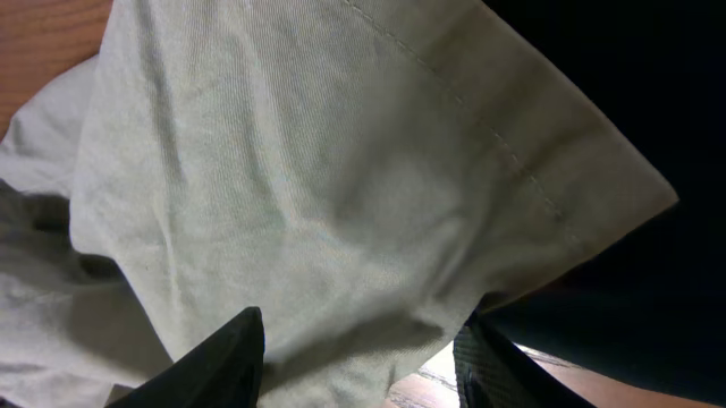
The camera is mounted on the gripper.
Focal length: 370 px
[request] Can you tell how far pixel [295, 245] is from the camera? Answer in a sentence.
[reply] The camera is 11.1 centimeters from pixel [295, 245].
[request] I want to know how far pixel [209, 90] is from the camera. Tell me briefly.
[reply] About 10.1 centimeters from the camera.
[request] Tell me the distance from the viewpoint to pixel [87, 203]. Tell me briefly.
[reply] Looks like 13.4 centimeters.
[request] what's the real distance pixel [397, 343] to pixel [606, 145]
Tell me briefly.
[reply] Close to 7.3 centimeters.
[request] How far back from the lens is pixel [42, 215]? Tell me briefly.
[reply] Close to 19.9 centimeters.
[request] How far from the camera would you say pixel [606, 145] is? Tell me briefly.
[reply] About 7.9 centimeters from the camera.
[request] Estimate the distance from the camera to pixel [397, 343]. Tell me briefly.
[reply] Around 10.6 centimeters.
